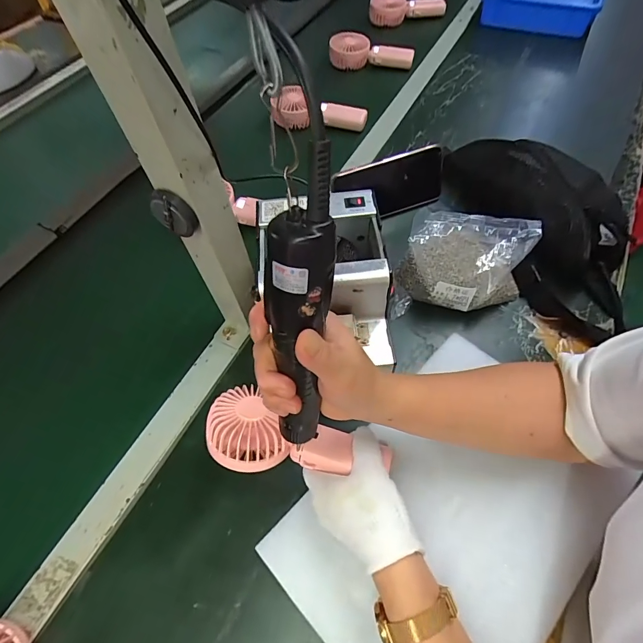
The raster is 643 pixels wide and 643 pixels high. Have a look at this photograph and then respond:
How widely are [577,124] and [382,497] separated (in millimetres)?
877

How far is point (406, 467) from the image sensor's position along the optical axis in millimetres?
395

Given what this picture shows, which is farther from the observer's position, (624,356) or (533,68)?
(533,68)

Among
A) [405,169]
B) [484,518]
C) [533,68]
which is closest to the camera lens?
[484,518]

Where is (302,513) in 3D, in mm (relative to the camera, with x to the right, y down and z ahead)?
(-18, 187, 372)

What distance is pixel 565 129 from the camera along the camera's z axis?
789 mm

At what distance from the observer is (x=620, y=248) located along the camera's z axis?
1.573 ft

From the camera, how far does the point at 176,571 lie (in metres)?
0.363

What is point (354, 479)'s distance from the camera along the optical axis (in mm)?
323

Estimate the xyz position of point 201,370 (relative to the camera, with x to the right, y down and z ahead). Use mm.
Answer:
(-148, 61, 470)

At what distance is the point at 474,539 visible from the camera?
1.198 ft

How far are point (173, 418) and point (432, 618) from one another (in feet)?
1.040

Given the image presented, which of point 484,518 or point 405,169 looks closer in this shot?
point 484,518

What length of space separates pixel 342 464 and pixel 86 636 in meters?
0.275

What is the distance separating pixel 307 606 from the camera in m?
0.335

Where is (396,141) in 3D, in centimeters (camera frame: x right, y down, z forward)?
(13.2, -31.6, 66.8)

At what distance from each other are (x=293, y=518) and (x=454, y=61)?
89.4 centimetres

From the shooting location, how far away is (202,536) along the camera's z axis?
378mm

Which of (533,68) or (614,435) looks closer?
(614,435)

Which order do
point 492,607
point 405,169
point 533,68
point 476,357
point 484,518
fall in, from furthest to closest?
point 533,68 > point 405,169 > point 476,357 > point 484,518 > point 492,607

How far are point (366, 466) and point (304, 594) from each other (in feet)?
0.427

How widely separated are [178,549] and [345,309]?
286mm

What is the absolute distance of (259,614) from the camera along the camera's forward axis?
1.122 ft
